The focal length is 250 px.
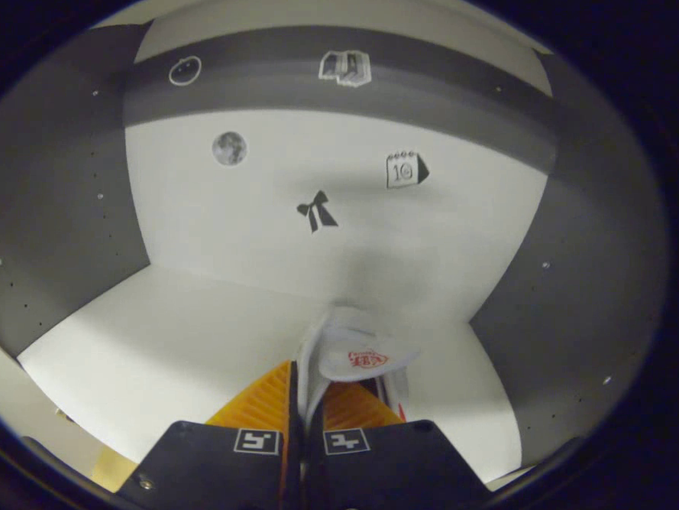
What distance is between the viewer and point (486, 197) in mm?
217

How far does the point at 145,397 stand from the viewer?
0.110m

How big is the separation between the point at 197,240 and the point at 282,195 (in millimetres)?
137

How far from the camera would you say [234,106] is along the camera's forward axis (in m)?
0.180

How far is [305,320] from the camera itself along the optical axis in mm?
262

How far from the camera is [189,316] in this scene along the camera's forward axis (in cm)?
22.6

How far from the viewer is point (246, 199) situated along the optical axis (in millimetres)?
239

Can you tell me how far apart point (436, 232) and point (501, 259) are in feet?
0.336

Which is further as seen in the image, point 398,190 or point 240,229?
point 240,229

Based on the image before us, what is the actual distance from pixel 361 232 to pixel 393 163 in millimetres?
87

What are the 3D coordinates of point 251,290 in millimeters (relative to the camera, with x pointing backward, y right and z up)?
(-301, -114, -52)

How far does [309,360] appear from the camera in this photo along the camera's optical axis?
126 mm

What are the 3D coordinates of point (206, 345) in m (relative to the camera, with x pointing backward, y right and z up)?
(-0.193, -0.125, -0.098)

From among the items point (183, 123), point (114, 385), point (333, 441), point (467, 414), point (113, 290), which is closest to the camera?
point (333, 441)

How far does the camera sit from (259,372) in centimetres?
17.8

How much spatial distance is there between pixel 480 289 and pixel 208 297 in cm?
35.0

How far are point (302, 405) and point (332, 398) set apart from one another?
0.63 inches

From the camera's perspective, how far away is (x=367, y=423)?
3.05 inches

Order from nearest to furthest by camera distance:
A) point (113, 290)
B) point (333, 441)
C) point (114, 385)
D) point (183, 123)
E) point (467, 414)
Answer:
point (333, 441)
point (114, 385)
point (467, 414)
point (183, 123)
point (113, 290)

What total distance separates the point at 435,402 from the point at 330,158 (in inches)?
10.93

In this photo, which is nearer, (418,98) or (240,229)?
(418,98)

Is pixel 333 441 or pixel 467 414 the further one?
pixel 467 414

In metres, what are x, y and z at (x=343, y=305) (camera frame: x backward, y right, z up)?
(-0.312, 0.006, -0.074)
